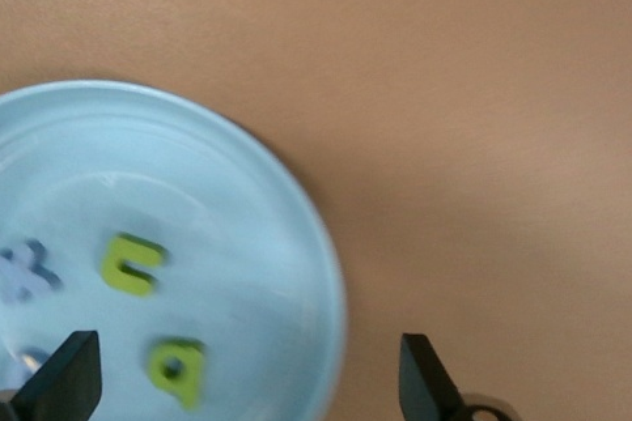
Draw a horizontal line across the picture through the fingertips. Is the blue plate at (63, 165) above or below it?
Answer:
above
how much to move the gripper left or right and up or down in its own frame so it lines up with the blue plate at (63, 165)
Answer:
8.5 centimetres left, 5.9 centimetres up
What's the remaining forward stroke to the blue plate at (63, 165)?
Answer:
approx. 6.2 centimetres
